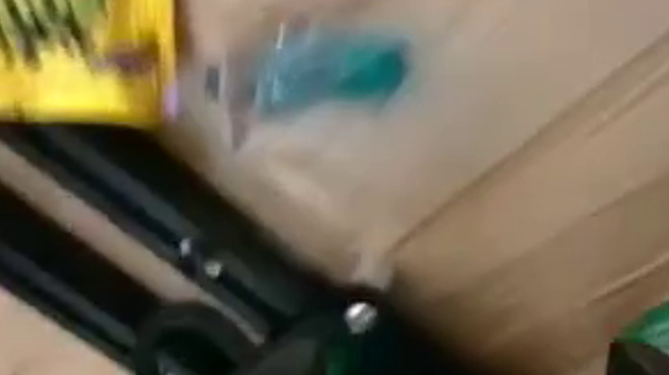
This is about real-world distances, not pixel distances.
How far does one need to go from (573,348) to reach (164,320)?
0.13m

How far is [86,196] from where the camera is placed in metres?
0.22

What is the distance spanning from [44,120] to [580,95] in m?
0.14

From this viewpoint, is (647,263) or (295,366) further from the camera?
(647,263)

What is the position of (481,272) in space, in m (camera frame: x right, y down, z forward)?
(0.045, 0.026, 0.225)

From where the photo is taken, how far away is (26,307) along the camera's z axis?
26.8cm

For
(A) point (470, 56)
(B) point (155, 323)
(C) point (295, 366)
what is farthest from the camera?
(B) point (155, 323)

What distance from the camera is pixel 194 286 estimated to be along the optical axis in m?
0.24

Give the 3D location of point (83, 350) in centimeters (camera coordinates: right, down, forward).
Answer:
(-9.0, 5.9, 27.5)

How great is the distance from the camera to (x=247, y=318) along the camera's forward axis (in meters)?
0.23

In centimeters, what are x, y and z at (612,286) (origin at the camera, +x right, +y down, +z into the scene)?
(8.4, 3.0, 21.6)

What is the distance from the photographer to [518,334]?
0.23 metres

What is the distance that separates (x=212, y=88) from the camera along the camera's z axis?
0.684 ft

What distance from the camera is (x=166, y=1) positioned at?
0.19 m

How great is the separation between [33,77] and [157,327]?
8.3cm

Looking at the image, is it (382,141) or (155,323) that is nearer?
(382,141)

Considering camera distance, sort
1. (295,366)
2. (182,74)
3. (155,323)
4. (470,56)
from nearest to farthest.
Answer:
(295,366) → (470,56) → (182,74) → (155,323)

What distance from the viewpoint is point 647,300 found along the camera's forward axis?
216mm

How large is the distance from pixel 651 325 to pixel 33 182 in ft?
0.61

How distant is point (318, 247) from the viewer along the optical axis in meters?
0.23

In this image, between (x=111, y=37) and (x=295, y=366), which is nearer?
(x=295, y=366)

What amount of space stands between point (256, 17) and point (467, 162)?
0.07m

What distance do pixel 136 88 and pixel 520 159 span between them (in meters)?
0.10
